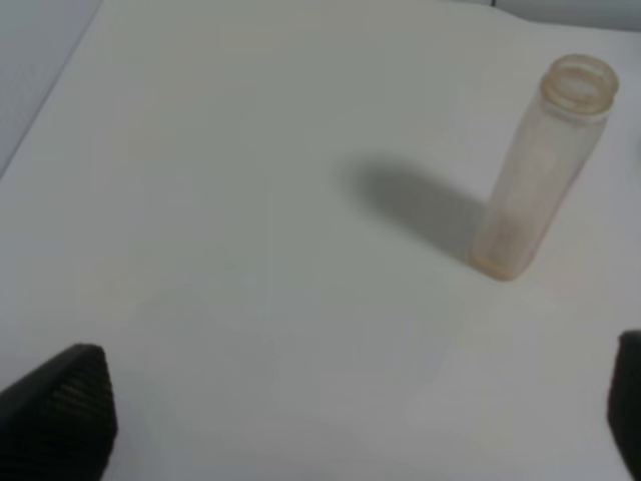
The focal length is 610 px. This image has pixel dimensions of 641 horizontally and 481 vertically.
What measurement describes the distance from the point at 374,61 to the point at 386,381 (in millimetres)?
298

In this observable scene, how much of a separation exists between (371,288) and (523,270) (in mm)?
96

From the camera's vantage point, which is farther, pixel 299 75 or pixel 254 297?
pixel 299 75

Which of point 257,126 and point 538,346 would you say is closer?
point 538,346

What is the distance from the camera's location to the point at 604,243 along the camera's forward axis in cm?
39.7

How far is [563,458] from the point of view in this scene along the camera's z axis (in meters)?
0.302

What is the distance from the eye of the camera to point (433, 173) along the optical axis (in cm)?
43.6

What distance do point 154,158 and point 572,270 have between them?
291 millimetres

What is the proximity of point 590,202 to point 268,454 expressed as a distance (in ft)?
0.904

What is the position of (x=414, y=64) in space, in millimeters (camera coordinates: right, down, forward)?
(80, -146, 520)

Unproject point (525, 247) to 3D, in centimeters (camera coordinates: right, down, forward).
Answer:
(12.1, 0.6, 35.9)

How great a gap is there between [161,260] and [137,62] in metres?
0.216

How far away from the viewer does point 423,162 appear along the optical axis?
44.3 centimetres

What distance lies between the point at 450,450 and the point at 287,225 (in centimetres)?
17.1

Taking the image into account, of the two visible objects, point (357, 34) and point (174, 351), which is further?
point (357, 34)

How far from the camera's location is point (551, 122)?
30.0 centimetres

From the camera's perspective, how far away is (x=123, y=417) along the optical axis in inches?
12.17

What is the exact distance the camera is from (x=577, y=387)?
0.328m

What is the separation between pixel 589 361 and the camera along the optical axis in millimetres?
338

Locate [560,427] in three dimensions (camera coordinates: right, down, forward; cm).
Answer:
(12.2, 9.7, 31.2)

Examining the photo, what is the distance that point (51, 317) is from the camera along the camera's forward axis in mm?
347
